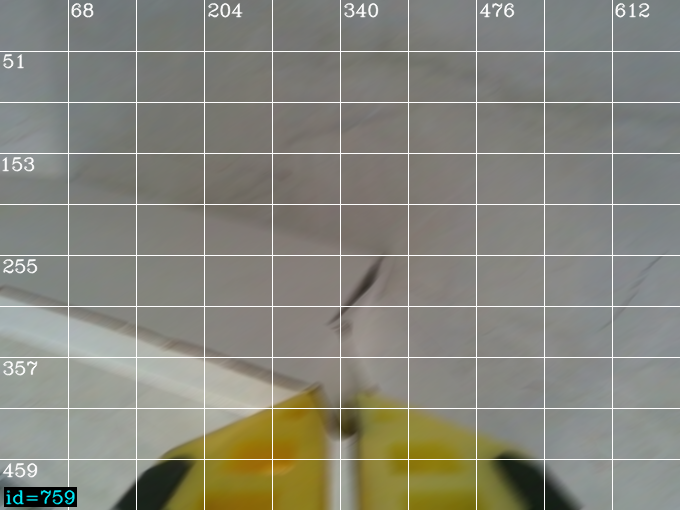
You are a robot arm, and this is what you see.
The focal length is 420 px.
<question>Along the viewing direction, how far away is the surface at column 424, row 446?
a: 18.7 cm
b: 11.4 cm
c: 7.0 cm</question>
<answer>c</answer>
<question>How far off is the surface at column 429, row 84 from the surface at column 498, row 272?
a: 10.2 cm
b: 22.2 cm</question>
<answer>a</answer>
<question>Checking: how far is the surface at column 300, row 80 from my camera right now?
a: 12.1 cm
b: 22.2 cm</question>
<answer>b</answer>
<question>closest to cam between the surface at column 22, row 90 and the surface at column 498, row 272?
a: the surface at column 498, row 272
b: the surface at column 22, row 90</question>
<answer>a</answer>
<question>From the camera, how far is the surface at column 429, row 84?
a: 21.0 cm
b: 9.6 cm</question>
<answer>a</answer>
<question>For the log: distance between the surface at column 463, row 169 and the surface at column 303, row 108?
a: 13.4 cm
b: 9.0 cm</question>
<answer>b</answer>
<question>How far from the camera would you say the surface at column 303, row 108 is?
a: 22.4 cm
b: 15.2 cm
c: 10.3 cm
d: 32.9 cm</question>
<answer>a</answer>
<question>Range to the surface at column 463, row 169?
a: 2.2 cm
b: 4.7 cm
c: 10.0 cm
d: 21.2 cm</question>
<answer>d</answer>
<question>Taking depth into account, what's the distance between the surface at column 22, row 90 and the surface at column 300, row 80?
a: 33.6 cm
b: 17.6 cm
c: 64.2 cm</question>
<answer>b</answer>
